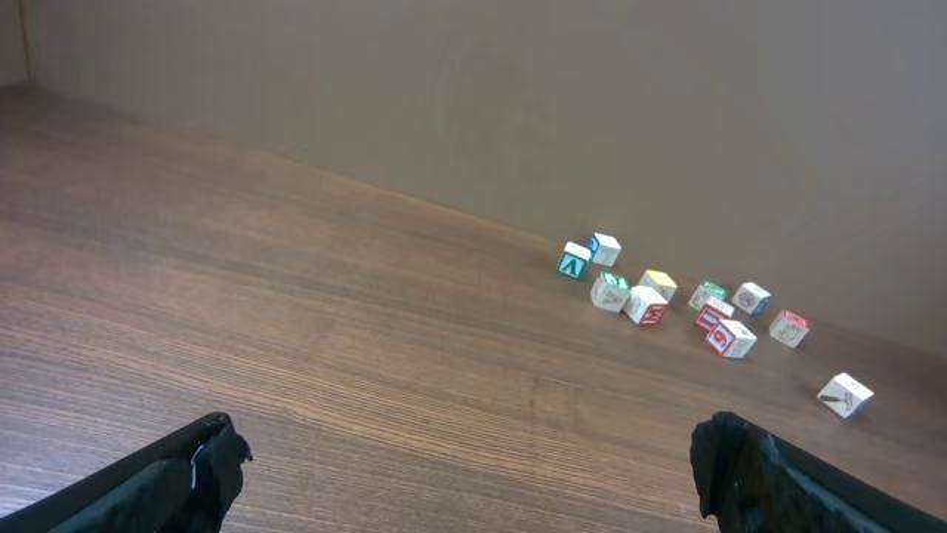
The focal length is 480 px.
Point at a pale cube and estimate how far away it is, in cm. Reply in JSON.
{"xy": [847, 394], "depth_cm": 47.9}
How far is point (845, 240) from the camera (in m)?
0.630
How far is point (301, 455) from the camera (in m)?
0.273
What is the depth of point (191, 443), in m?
0.080
